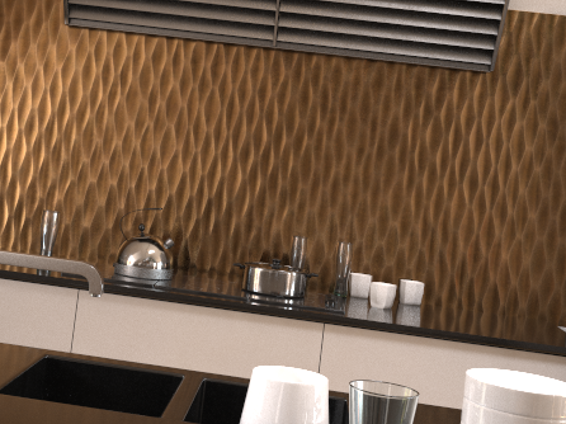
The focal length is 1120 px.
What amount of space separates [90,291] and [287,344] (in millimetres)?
1409

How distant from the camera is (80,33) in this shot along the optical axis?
4.05 m

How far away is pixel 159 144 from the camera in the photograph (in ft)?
13.3

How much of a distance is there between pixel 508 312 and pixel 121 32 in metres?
1.69

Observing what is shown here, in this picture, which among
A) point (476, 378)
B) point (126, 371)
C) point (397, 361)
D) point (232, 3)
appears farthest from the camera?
point (232, 3)

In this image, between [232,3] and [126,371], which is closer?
[126,371]

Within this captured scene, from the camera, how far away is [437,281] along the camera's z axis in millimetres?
4063

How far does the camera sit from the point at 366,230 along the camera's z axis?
4059 mm

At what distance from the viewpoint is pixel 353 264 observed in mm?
4066

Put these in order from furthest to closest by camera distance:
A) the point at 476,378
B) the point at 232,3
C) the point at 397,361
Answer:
the point at 232,3 → the point at 397,361 → the point at 476,378

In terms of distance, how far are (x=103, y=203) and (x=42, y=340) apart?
0.72 meters

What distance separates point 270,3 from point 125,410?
1.92 m

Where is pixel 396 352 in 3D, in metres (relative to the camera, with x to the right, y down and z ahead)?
(0.34, 0.41, 3.47)

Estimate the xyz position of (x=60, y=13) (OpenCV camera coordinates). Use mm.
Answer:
(-820, -727, 4049)

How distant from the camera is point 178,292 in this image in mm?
3493

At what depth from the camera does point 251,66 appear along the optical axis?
13.3 feet

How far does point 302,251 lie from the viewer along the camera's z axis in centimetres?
394

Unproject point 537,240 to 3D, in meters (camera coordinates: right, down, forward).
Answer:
(0.88, 0.09, 4.05)

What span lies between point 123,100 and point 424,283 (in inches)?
49.4

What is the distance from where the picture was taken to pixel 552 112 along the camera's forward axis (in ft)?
13.2

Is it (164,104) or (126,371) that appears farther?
(164,104)

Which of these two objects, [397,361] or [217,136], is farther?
[217,136]

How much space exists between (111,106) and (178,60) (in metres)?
0.30
